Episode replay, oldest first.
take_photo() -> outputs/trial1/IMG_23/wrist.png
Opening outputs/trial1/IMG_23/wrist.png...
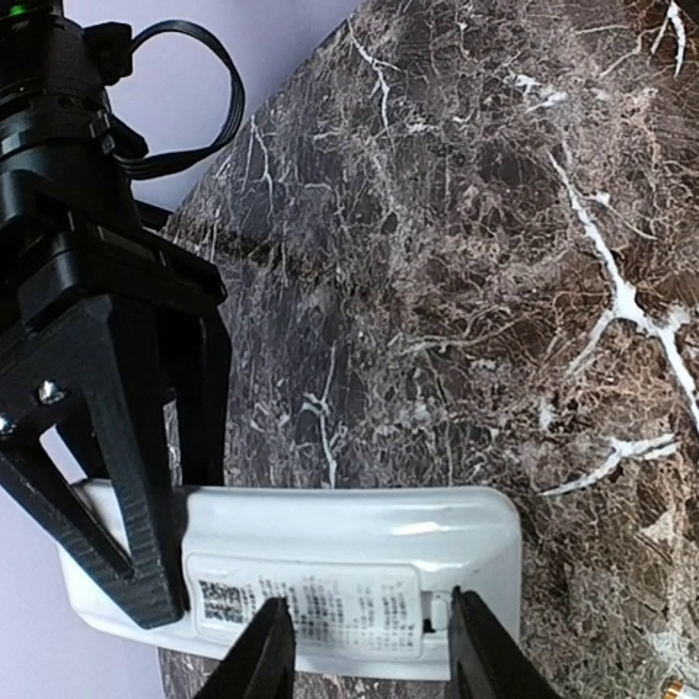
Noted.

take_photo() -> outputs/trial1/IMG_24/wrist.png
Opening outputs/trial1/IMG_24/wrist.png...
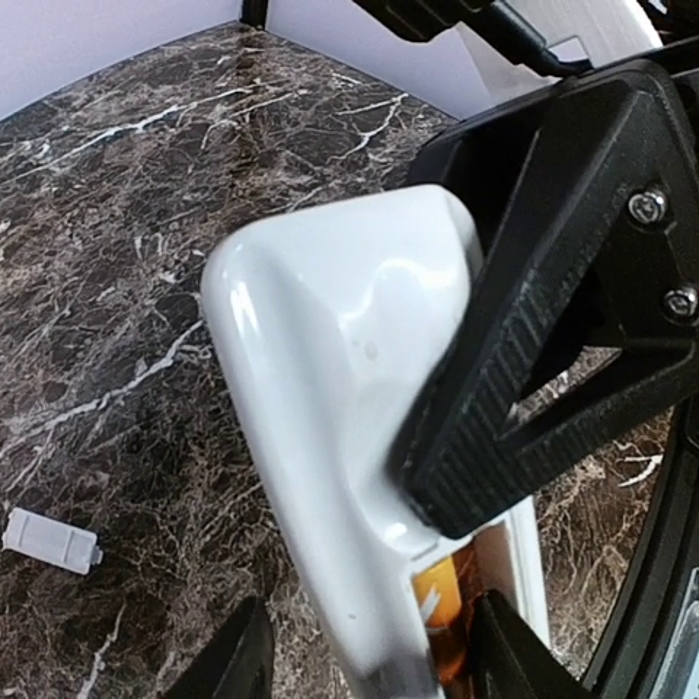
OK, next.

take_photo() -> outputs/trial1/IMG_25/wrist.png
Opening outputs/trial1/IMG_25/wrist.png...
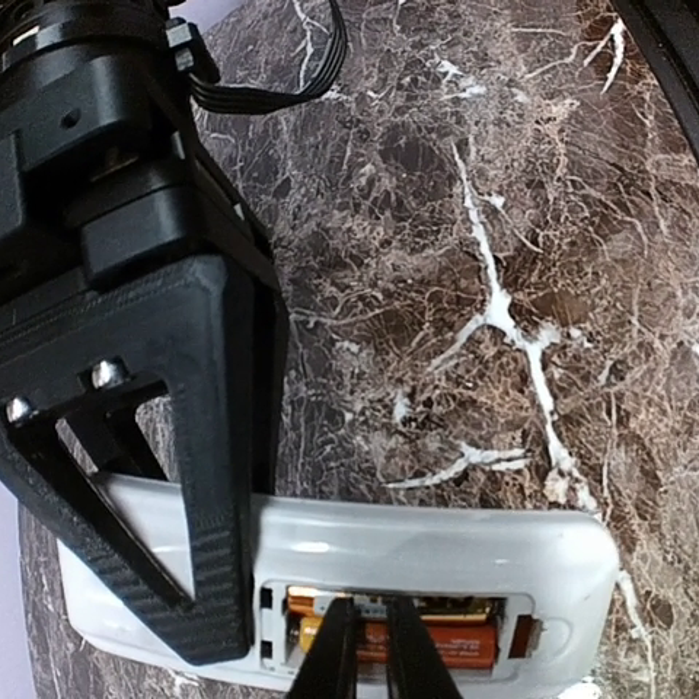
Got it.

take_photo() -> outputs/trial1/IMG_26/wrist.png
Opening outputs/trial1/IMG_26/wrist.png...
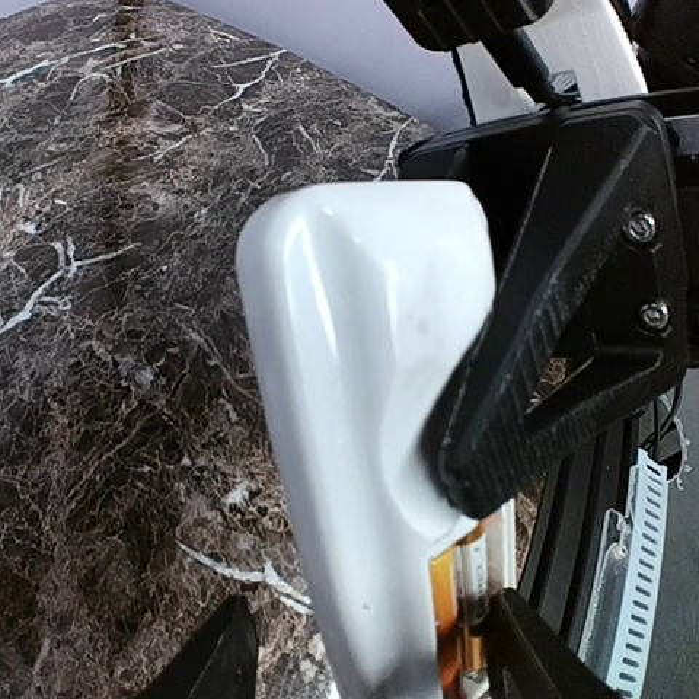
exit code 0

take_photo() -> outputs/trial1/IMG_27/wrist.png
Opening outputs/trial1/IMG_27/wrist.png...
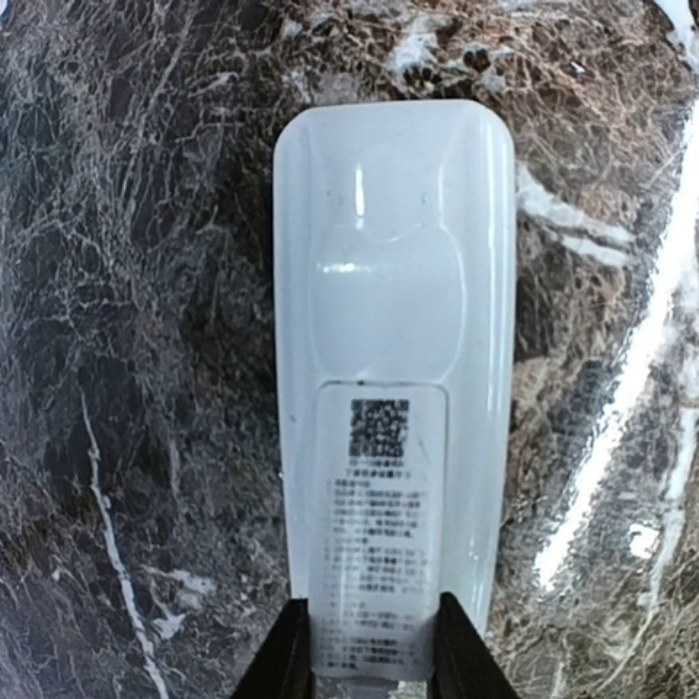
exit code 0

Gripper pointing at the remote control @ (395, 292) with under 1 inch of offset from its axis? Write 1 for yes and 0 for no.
0

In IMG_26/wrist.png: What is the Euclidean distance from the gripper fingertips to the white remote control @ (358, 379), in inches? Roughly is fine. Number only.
2

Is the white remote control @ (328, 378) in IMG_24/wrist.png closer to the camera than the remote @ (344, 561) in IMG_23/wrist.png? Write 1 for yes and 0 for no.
1

